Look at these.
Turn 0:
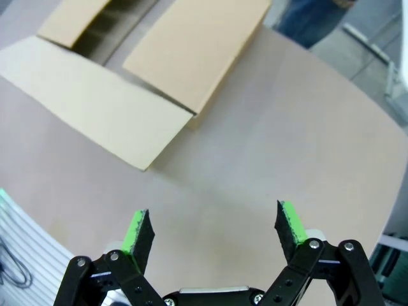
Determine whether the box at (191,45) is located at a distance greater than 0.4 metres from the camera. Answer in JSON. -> {"result": false}
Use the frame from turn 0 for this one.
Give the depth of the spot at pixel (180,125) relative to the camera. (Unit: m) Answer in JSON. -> {"result_m": 0.273}
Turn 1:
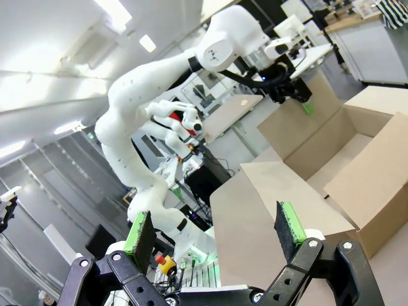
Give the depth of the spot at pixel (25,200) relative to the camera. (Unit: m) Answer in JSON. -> {"result_m": 2.340}
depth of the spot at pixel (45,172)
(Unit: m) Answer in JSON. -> {"result_m": 2.990}
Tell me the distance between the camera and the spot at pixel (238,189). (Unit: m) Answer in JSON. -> {"result_m": 0.908}
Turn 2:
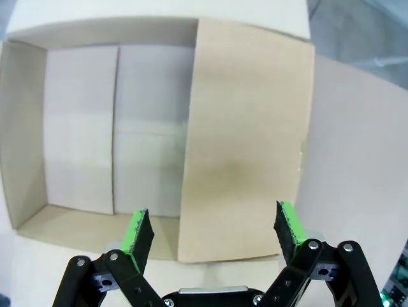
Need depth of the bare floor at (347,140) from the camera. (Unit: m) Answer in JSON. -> {"result_m": 0.338}
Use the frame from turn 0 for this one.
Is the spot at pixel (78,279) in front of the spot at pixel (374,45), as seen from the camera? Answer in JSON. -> {"result": true}
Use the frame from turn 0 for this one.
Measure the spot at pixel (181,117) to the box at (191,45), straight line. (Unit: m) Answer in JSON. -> {"result_m": 0.108}
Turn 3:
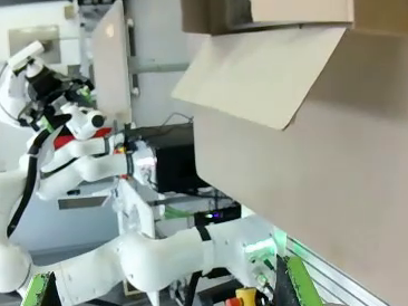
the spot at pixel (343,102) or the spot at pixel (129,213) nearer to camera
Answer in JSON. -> {"result": "spot at pixel (343,102)"}
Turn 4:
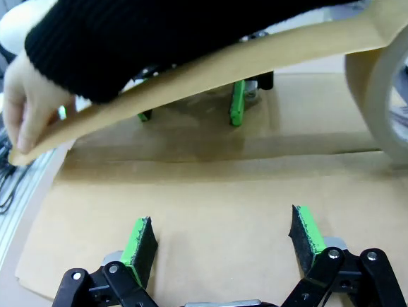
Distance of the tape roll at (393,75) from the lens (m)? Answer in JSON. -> {"result_m": 0.112}
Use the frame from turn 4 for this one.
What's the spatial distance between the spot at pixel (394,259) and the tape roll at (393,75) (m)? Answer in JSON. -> {"result_m": 0.103}
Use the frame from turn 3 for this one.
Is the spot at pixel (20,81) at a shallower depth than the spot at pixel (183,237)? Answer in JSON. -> {"result": true}
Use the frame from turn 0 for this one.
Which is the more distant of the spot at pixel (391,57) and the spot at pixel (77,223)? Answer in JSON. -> {"result": "spot at pixel (391,57)"}
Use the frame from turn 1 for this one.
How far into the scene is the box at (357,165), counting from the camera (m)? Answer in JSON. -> {"result_m": 0.363}
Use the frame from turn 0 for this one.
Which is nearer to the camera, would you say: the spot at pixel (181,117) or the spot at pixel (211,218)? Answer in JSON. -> {"result": "spot at pixel (181,117)"}
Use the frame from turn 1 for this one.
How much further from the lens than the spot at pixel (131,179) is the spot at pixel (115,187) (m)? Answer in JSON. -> {"result_m": 3.682}
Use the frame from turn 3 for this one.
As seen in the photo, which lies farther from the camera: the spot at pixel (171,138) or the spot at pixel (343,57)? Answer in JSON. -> {"result": "spot at pixel (171,138)"}
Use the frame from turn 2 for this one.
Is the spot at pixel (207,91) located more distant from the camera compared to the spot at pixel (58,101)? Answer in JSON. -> {"result": false}
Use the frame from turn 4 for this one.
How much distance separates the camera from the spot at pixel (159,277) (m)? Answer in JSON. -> {"result_m": 0.136}
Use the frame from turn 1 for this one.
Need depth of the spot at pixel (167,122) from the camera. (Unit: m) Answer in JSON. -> {"result_m": 2.091}
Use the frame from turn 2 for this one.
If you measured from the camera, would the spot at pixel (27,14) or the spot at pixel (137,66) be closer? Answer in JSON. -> {"result": "spot at pixel (27,14)"}
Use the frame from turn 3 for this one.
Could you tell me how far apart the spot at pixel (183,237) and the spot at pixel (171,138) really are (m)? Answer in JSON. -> {"result_m": 1.284}
